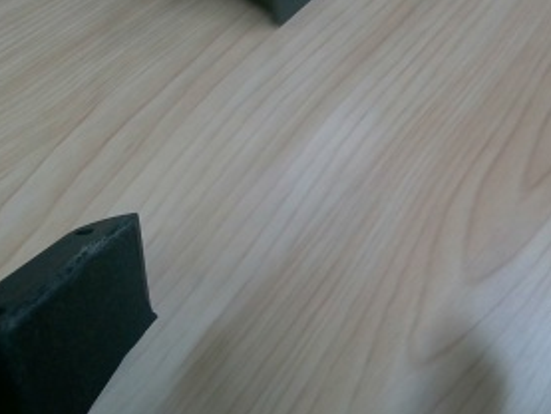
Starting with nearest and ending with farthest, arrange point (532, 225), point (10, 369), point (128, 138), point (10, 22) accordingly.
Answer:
point (10, 369) < point (532, 225) < point (128, 138) < point (10, 22)

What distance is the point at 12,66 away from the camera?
0.17 meters

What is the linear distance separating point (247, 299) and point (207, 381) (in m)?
0.02

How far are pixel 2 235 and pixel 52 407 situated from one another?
0.09m

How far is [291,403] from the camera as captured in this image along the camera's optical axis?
107 millimetres

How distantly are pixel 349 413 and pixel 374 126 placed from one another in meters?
0.09

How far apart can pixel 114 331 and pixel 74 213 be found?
0.235ft

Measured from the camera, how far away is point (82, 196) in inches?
5.55

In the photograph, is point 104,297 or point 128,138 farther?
point 128,138

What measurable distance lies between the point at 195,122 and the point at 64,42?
0.07m

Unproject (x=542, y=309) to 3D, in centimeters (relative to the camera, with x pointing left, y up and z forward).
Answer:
(-7.5, -2.9, 11.4)

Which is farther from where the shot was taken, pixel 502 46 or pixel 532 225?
pixel 502 46

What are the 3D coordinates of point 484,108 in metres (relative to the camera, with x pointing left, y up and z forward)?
(-0.075, 0.035, 0.149)

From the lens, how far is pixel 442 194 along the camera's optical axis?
0.13m

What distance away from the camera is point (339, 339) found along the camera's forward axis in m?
0.11

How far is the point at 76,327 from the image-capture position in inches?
2.69

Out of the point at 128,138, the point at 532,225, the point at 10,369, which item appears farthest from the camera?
the point at 128,138

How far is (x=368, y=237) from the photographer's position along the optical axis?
0.13 meters

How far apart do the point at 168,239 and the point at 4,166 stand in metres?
0.06

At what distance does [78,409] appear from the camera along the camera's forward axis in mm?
69

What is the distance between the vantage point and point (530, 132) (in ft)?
0.47

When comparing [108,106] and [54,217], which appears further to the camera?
[108,106]

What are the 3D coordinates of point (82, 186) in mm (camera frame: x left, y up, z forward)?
(61, 7, 143)
